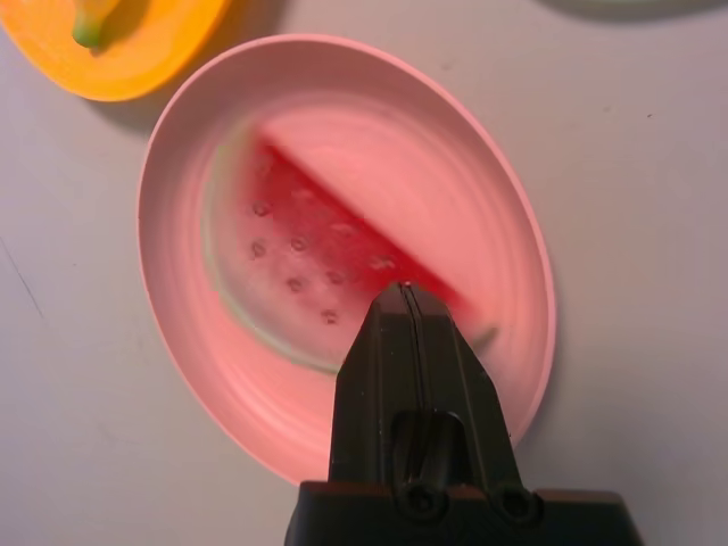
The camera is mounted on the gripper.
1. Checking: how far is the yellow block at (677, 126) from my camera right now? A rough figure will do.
not in this picture
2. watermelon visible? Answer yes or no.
yes
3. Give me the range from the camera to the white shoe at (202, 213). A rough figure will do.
no white shoe in this image
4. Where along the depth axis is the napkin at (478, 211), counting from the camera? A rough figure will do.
no napkin in view
